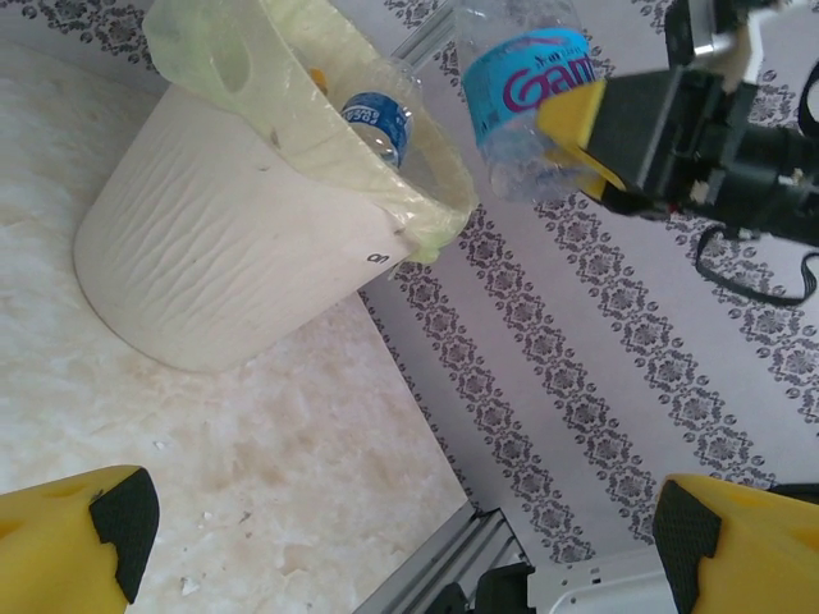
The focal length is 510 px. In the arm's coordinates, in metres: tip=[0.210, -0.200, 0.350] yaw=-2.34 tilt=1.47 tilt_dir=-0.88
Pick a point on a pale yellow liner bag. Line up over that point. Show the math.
Pale yellow liner bag: at (230, 51)
Spot straight below the gripper: below the image
Offset right in the image: about -0.102 m
Offset up in the image: about 0.301 m
Image right, in the arm's axes = (cos(yaw), sin(yaw)) = (cos(-2.34), sin(-2.34)) = (-0.696, -0.718)
Image up, in the arm's axes = (-sin(yaw), cos(yaw)) = (0.718, -0.696)
Move = offset right * image right + offset up * image up = -0.102 * (-0.696, -0.718) + 0.301 * (0.718, -0.696) = (0.287, -0.136) m
Target = tip + move = (0.210, -0.200) + (0.287, -0.136) = (0.497, -0.336) m
Length of the move = sqrt(0.287^2 + (-0.136)^2) = 0.318 m
Lined up already (within 0.02 m)? 0.318 >= 0.02, so no
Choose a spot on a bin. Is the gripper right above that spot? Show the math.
Bin: at (243, 218)
Spot straight below the gripper: below the image
Offset right in the image: about -0.025 m
Offset up in the image: about 0.279 m
Image right, in the arm's axes = (cos(yaw), sin(yaw)) = (cos(-2.34), sin(-2.34)) = (-0.696, -0.718)
Image up, in the arm's axes = (-sin(yaw), cos(yaw)) = (0.718, -0.696)
Move = offset right * image right + offset up * image up = -0.025 * (-0.696, -0.718) + 0.279 * (0.718, -0.696) = (0.218, -0.176) m
Target = tip + move = (0.210, -0.200) + (0.218, -0.176) = (0.428, -0.376) m
Length of the move = sqrt(0.218^2 + (-0.176)^2) = 0.280 m
Lined up (within 0.02 m)? 0.280 >= 0.02, so no
